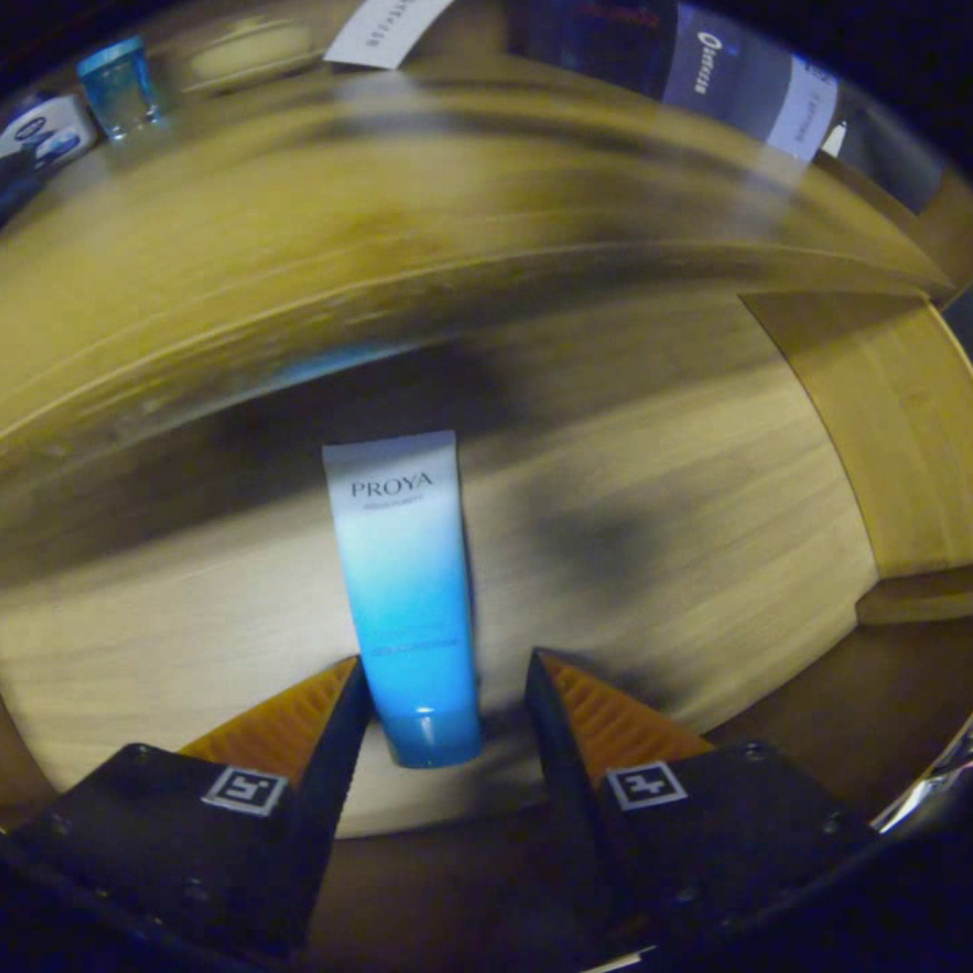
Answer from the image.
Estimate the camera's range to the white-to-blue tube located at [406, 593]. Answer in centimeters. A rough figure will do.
14cm

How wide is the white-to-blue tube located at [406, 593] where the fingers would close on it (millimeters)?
42mm

